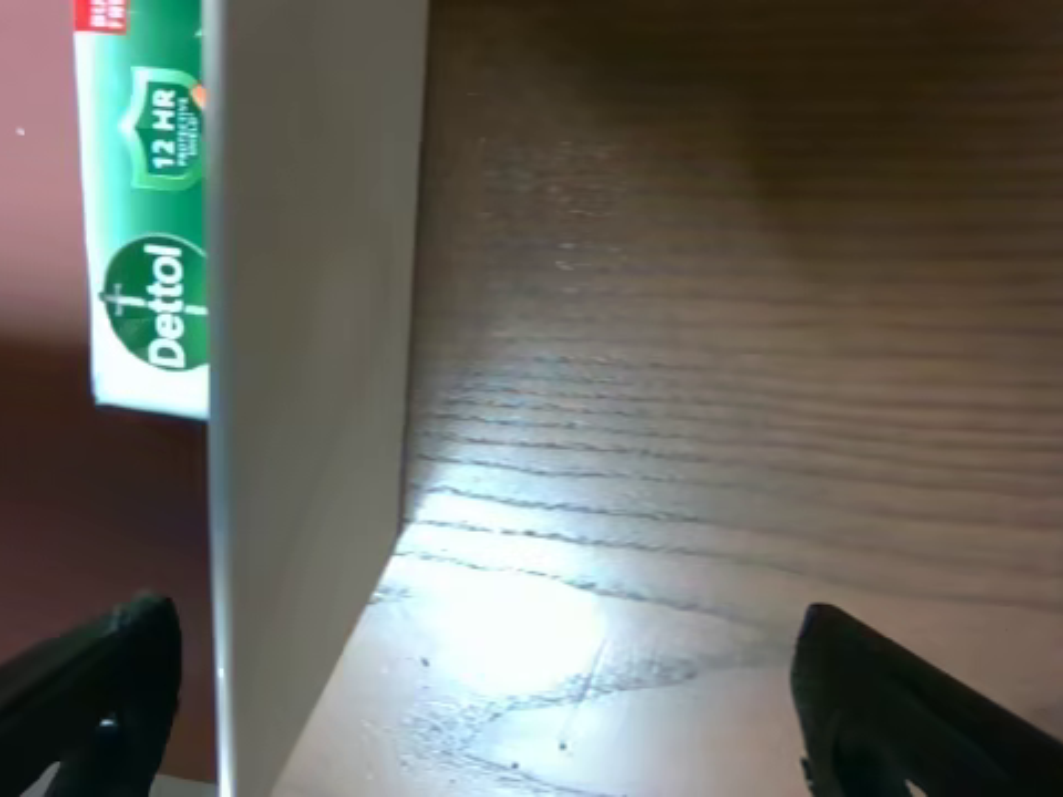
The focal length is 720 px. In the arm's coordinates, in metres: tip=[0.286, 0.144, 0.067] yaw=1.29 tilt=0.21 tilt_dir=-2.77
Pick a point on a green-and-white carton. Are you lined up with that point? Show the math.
Green-and-white carton: pixel (138, 34)
Going straight down, the gripper lands at: (523, 453)
Gap right in the picture ~ -0.061 m
Gap up in the picture ~ 0.084 m
Picture right, in the arm's axes = (cos(yaw), sin(yaw)) = (cos(1.29), sin(1.29)) = (0.277, 0.961)
Picture up, in the arm's axes = (-sin(yaw), cos(yaw)) = (-0.961, 0.277)
Move = gap right * picture right + gap up * picture up = -0.061 * (0.277, 0.961) + 0.084 * (-0.961, 0.277) = (-0.098, -0.035) m
Target = tip + move = (0.286, 0.144) + (-0.098, -0.035) = (0.188, 0.109) m
Length of the move = sqrt((-0.098)**2 + (-0.035)**2) = 0.104 m
Lined up (within 0.02 m)? 0.104 >= 0.02, so no
